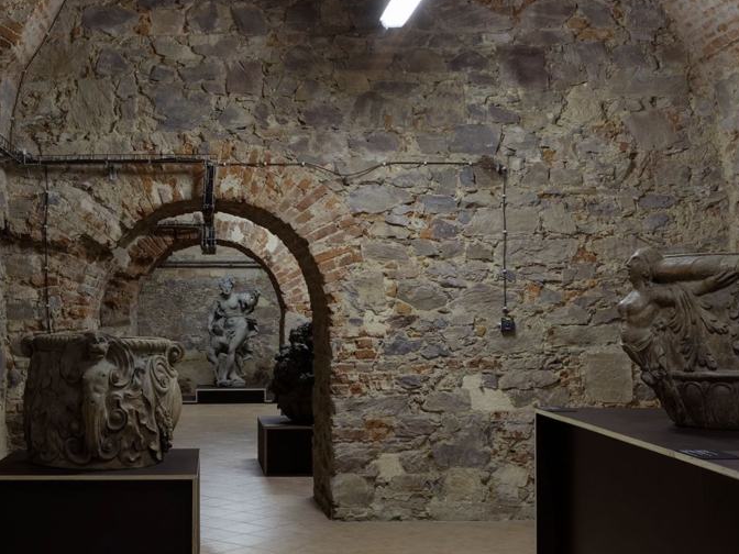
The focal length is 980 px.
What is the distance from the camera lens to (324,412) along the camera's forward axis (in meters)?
6.63

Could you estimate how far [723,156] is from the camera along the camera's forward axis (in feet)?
22.0

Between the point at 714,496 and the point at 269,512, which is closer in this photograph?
the point at 714,496

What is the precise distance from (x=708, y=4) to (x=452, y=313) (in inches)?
103

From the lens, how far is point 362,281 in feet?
21.3

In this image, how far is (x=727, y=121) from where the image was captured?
6.59m

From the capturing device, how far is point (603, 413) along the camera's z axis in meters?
4.12

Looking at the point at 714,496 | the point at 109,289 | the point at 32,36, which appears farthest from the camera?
the point at 109,289

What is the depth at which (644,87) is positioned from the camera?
677cm

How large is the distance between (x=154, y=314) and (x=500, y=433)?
1158 cm

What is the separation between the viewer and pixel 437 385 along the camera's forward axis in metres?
6.48

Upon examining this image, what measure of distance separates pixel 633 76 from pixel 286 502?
389 centimetres

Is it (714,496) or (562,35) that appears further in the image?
(562,35)

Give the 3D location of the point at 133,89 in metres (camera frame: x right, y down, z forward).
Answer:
(-1.52, -1.21, 6.48)

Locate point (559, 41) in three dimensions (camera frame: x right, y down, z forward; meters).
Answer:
(1.31, -1.62, 6.75)

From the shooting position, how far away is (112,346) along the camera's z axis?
16.0ft

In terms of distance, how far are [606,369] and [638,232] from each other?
3.19ft

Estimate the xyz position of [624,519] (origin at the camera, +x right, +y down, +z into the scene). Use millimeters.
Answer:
(952, 908, 3614)

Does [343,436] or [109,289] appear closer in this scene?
[343,436]

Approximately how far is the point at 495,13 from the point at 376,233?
5.69ft

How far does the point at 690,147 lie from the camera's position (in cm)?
676

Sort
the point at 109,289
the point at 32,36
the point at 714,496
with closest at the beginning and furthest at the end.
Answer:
the point at 714,496 → the point at 32,36 → the point at 109,289

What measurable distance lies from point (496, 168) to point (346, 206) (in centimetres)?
105
